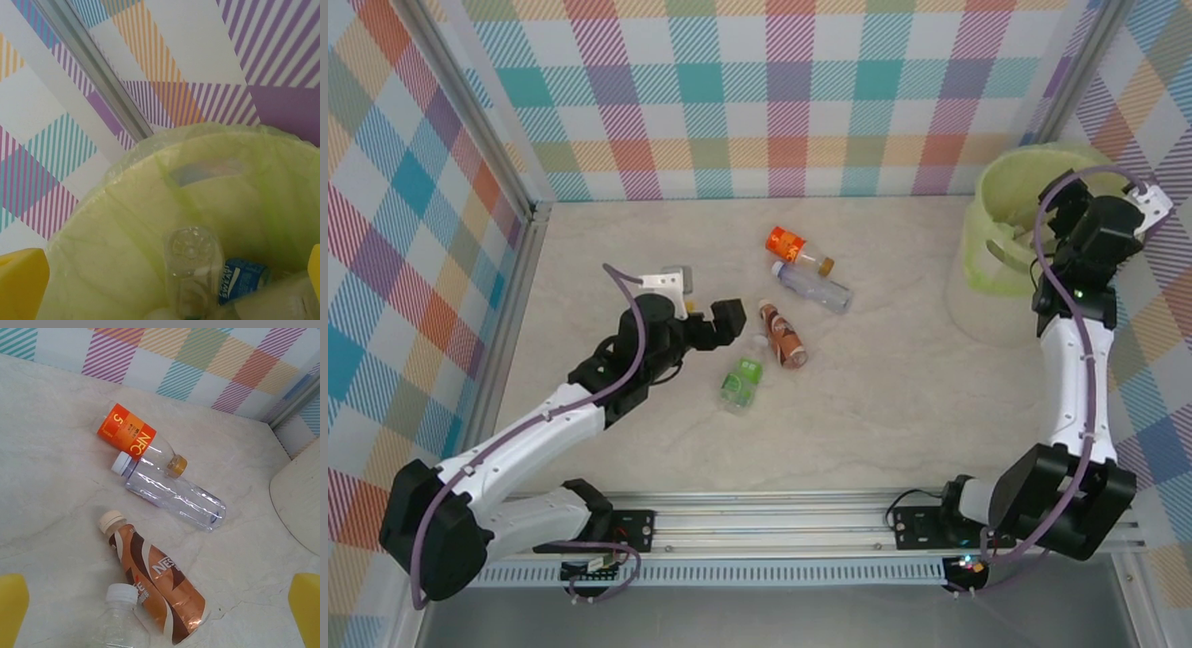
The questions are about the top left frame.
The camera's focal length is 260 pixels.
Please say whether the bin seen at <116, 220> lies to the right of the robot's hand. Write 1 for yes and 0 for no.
0
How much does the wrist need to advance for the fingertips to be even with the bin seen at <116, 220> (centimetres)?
16.4
